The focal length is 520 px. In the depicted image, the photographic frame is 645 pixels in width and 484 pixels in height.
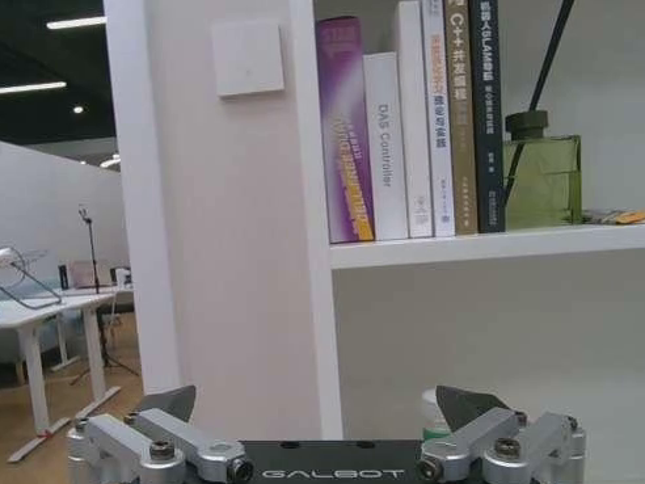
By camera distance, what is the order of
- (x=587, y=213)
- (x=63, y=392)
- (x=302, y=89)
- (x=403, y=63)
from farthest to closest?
(x=63, y=392) > (x=587, y=213) > (x=403, y=63) > (x=302, y=89)

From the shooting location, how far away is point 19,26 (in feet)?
17.062

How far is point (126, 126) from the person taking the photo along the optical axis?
662 mm

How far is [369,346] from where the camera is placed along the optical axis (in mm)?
672

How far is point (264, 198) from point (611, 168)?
0.433 meters

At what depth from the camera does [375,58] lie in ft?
1.575

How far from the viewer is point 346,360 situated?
67.2 centimetres

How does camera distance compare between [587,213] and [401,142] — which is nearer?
[401,142]

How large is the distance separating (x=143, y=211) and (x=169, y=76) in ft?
0.579

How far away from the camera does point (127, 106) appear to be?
659mm

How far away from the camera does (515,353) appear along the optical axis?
673 mm

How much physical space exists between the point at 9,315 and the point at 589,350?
9.399 feet

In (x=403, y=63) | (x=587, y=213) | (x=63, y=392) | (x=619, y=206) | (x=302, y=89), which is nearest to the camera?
(x=302, y=89)

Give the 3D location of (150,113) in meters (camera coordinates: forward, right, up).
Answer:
(0.659, -0.222, 0.164)

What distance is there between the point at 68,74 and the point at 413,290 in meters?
6.091

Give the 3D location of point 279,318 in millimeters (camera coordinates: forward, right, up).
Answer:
(673, -57, -100)

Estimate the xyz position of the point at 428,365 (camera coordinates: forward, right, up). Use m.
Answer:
(0.673, 0.137, -0.161)

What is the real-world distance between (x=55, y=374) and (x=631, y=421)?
4.205m

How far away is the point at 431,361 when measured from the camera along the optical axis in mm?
673

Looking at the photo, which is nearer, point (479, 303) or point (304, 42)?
point (304, 42)

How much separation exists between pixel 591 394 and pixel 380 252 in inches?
17.02

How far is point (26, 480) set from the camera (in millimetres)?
2227
